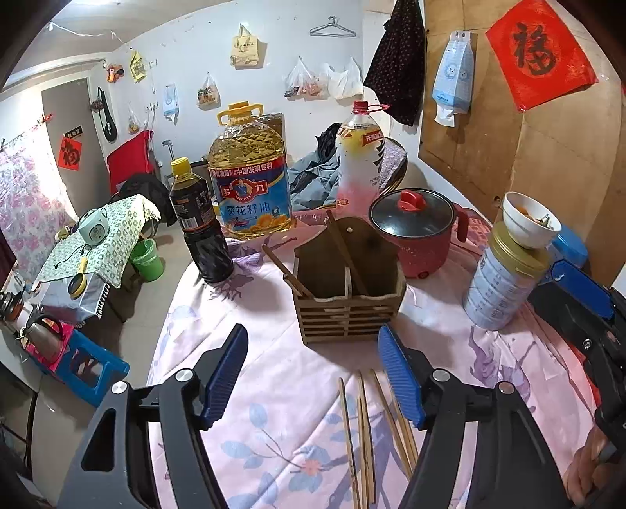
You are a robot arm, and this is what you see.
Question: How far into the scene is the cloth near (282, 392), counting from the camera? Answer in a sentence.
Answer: The distance from the camera to the cloth near (282, 392) is 32.7 cm.

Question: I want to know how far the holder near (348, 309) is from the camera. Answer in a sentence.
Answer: The holder near (348, 309) lies at roughly 32.0 cm from the camera.

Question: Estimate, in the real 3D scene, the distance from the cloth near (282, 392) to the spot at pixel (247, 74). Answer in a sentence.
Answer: A straight line from the cloth near (282, 392) to the spot at pixel (247, 74) would be 250.8 cm long.

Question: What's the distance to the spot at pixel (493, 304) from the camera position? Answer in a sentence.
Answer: The distance from the camera to the spot at pixel (493, 304) is 33.9 cm.

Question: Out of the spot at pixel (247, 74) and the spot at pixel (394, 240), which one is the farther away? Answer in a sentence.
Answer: When the spot at pixel (247, 74) and the spot at pixel (394, 240) are compared by camera distance, the farther is the spot at pixel (247, 74).

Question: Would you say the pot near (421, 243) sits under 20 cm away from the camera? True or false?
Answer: false

